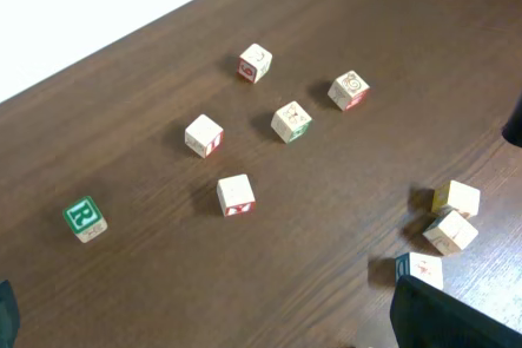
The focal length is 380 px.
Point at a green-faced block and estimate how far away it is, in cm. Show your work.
Pixel: (86, 222)
Opposite edges: (74, 203), (96, 235)
Span in the image = √((96 − 74)² + (235 − 203)²) = 39 px
Actual span ≈ 4.0 cm
Depth = focal length × actual span ÷ span in the image = 380 × 4.0 ÷ 39 = 39.0 cm
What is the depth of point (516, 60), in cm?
52.8
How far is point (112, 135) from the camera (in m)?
0.449
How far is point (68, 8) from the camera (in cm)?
43.1
